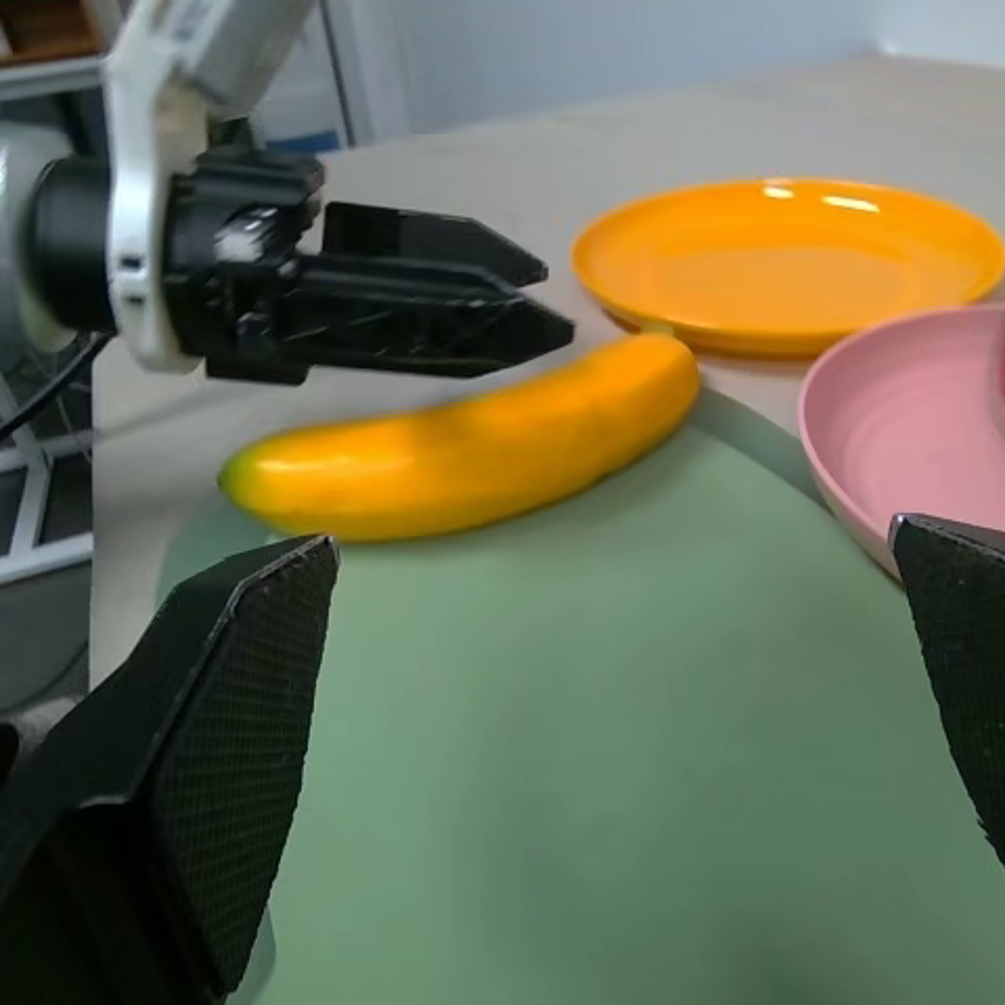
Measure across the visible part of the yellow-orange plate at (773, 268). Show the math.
Real size: about 18.8 cm
Endpoints: (576, 268), (1003, 268)
Apparent size = 1003 - 576 = 427 px
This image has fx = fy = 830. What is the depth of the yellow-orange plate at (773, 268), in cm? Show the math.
Depth = focal length * real size / apparent size = 830 * 18.8 / 427 = 36.5 cm
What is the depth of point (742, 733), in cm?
19.3
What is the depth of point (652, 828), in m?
0.176
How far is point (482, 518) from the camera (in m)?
0.253
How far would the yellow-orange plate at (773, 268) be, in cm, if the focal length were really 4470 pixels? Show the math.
Depth = focal length * real size / apparent size = 4470 * 18.8 / 427 = 196.8 cm
